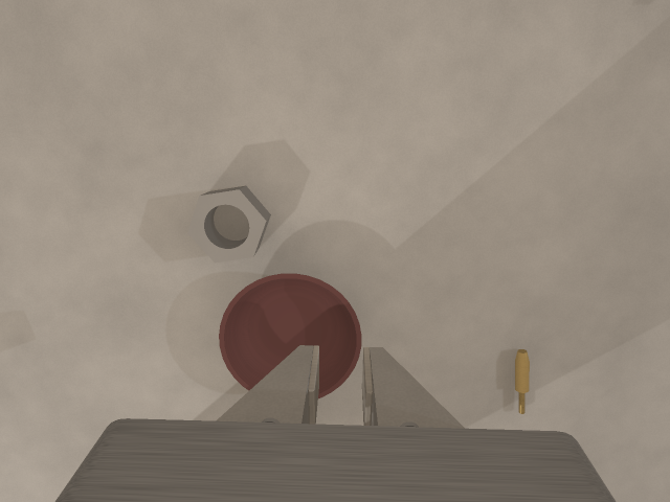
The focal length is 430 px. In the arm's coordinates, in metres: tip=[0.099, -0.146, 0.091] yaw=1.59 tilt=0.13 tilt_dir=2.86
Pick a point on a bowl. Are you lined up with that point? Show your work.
Bowl: pixel (288, 324)
Going straight down, the gripper lands at: (336, 274)
Error right in the picture ≈ -0.030 m
Error up in the picture ≈ -0.032 m
Picture right, in the arm's axes = (cos(yaw), sin(yaw)) = (cos(1.59), sin(1.59)) = (-0.019, 1.000)
Picture up, in the arm's axes = (-sin(yaw), cos(yaw)) = (-1.000, -0.019)
Move = error right × picture right + error up × picture up = -0.030 × (-0.019, 1.000) + (-0.032) × (-1.000, -0.019) = (0.033, -0.029) m
New position = tip + move = (0.099, -0.146) + (0.033, -0.029) = (0.132, -0.175) m
Length of the move = √(0.033² + (-0.029)²) = 0.044 m
Lined up (within 0.02 m)? 0.044 ≥ 0.02, so no
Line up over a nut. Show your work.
Nut: pixel (209, 232)
Going straight down, the gripper lands at: (336, 274)
Error right in the picture ≈ -0.072 m
Error up in the picture ≈ 0.028 m
Picture right, in the arm's axes = (cos(yaw), sin(yaw)) = (cos(1.59), sin(1.59)) = (-0.019, 1.000)
Picture up, in the arm's axes = (-sin(yaw), cos(yaw)) = (-1.000, -0.019)
Move = error right × picture right + error up × picture up = -0.072 × (-0.019, 1.000) + 0.028 × (-1.000, -0.019) = (-0.027, -0.073) m
New position = tip + move = (0.099, -0.146) + (-0.027, -0.073) = (0.072, -0.219) m
Length of the move = √((-0.027)² + (-0.073)²) = 0.078 m
Lined up to begin with (within 0.02 m)? 0.078 ≥ 0.02, so no
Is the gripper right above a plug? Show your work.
Plug: pixel (521, 378)
Going straight down, the gripper lands at: (336, 274)
Error right in the picture ≈ 0.121 m
Error up in the picture ≈ -0.066 m
Picture right, in the arm's axes = (cos(yaw), sin(yaw)) = (cos(1.59), sin(1.59)) = (-0.019, 1.000)
Picture up, in the arm's axes = (-sin(yaw), cos(yaw)) = (-1.000, -0.019)
Move = error right × picture right + error up × picture up = 0.121 × (-0.019, 1.000) + (-0.066) × (-1.000, -0.019) = (0.064, 0.122) m
New position = tip + move = (0.099, -0.146) + (0.064, 0.122) = (0.163, -0.024) m
Length of the move = √(0.064² + 0.122²) = 0.138 m
Lined up (within 0.02 m)? 0.138 ≥ 0.02, so no
